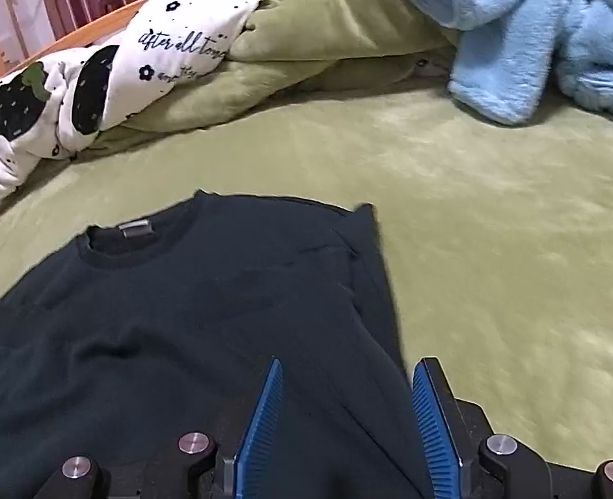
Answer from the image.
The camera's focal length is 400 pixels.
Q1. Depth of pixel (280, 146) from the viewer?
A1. 52.4 centimeters

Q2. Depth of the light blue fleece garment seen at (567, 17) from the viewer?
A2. 39.2 centimeters

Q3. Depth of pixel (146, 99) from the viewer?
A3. 61.6 centimeters

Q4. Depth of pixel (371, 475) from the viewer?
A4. 19.2 centimeters

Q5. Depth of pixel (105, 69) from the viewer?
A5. 60.1 centimeters

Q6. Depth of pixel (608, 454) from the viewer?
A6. 15.9 centimeters

